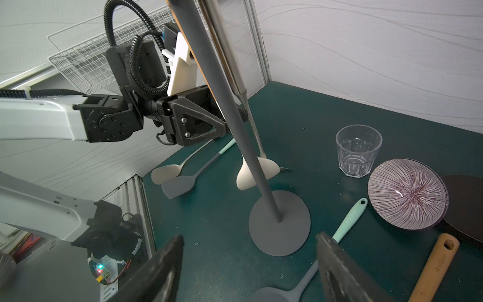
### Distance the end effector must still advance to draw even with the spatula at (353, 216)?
7.3 in from the fingertips.

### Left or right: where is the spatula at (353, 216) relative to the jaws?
The answer is right.

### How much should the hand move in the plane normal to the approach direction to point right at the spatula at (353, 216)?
The gripper should go 8.2 in to the right and 7.1 in down.

